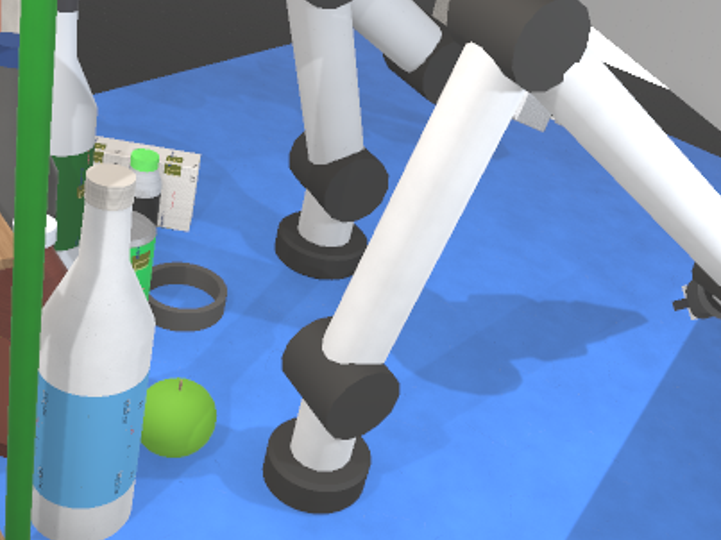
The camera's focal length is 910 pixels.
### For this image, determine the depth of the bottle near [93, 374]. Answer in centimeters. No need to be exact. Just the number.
62

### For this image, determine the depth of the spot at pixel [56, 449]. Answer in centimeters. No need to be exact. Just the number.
66

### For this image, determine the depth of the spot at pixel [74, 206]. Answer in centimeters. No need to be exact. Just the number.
93

